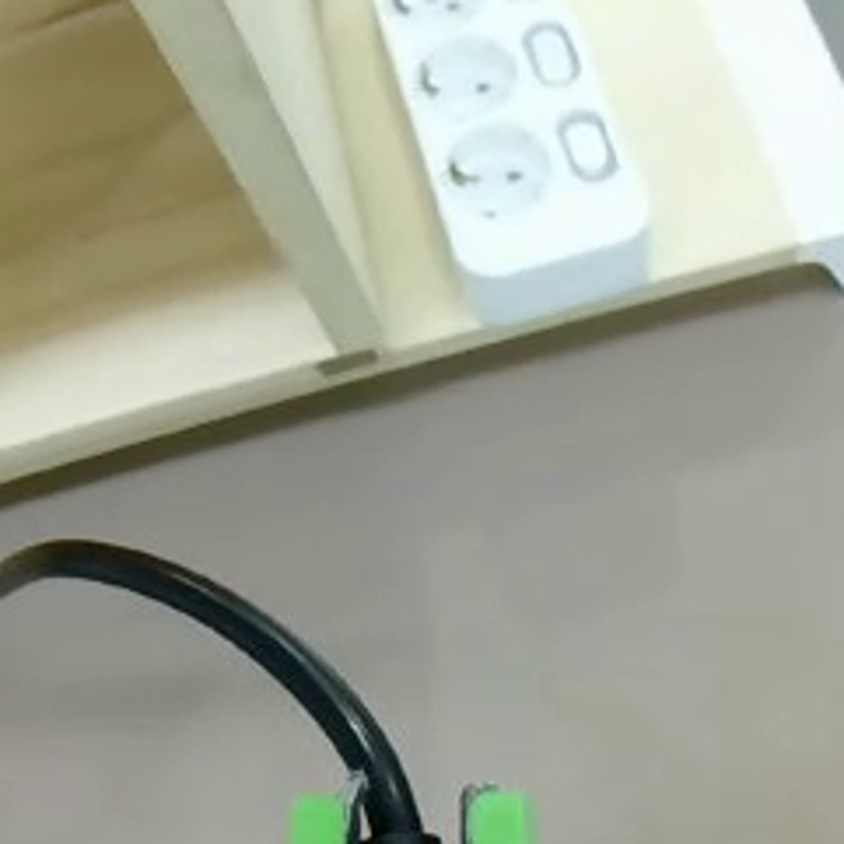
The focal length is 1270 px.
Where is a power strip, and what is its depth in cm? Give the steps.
Pixel: (523, 78)
Edges: (408, 111), (582, 56)
Apparent size = sqrt((582 - 408)**2 + (111 - 56)**2) = 182 px
Physical size ~ 6.7 cm
Depth = focal length * physical size / apparent size = 1270 * 6.7 / 182 = 46.8 cm
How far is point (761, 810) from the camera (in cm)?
44.2
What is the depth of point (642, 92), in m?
0.47
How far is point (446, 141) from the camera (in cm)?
43.6
